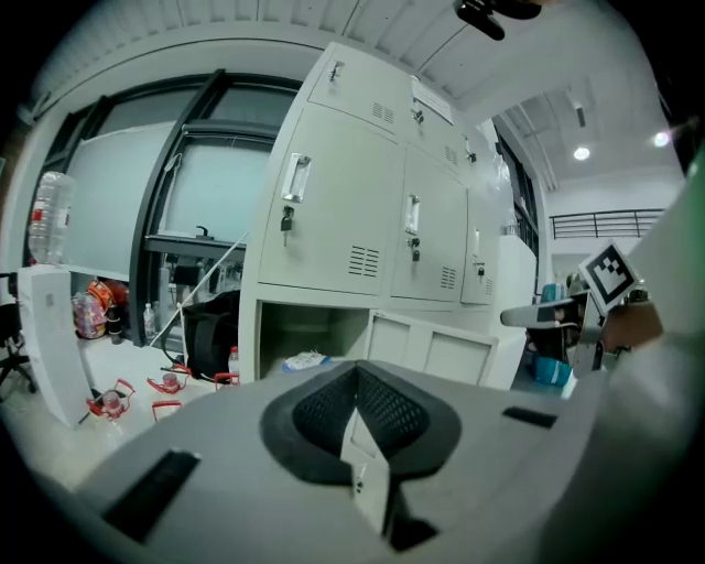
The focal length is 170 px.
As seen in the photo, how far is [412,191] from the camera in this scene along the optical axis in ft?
1.317

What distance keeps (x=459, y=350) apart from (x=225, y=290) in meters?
1.210

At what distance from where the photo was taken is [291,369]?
373mm

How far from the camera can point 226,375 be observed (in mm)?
541

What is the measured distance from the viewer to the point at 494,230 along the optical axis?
0.581 meters

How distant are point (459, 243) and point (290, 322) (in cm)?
72.3

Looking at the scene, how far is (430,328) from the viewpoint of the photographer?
0.933ft

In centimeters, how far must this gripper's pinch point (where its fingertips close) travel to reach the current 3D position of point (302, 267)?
24.1

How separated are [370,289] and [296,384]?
1.000ft

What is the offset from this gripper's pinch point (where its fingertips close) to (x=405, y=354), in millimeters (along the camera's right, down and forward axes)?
(99, 100, 205)

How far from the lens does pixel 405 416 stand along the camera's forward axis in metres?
0.063

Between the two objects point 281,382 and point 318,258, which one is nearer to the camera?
point 281,382

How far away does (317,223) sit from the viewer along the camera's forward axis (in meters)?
0.318

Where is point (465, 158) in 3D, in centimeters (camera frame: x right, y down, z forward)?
(44.9, -49.0, 50.3)

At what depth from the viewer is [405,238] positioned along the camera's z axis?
0.398 meters

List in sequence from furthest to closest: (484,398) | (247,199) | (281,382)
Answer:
(247,199)
(281,382)
(484,398)

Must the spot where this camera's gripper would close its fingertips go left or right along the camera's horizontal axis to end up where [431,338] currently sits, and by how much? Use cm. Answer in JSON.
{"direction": "right", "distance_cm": 13.6}

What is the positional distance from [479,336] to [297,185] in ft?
1.410

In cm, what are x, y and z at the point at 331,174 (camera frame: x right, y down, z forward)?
(-4.9, -22.6, 32.0)

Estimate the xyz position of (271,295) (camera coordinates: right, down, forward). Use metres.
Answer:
(-0.154, 0.030, 0.293)

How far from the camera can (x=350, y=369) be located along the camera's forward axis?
97mm

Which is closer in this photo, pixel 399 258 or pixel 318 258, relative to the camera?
pixel 318 258

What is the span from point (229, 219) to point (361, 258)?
98.6cm

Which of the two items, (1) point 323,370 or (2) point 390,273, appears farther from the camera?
(2) point 390,273

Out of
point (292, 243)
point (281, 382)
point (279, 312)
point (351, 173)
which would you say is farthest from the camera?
point (279, 312)

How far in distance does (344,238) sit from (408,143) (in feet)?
1.192

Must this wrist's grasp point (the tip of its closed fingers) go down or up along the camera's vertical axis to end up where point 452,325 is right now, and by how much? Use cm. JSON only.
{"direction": "down", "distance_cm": 9.9}
